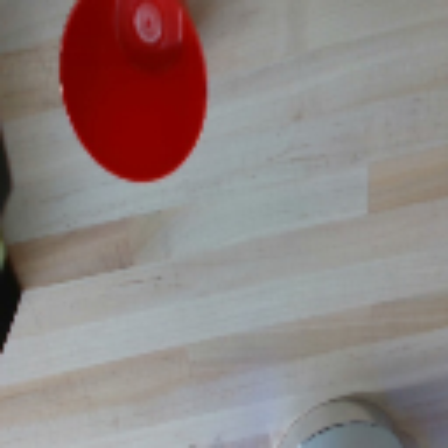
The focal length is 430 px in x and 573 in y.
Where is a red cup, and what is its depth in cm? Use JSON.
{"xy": [134, 89], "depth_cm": 27.1}
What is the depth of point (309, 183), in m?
0.334
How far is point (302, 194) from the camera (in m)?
0.338
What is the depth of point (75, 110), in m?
0.230
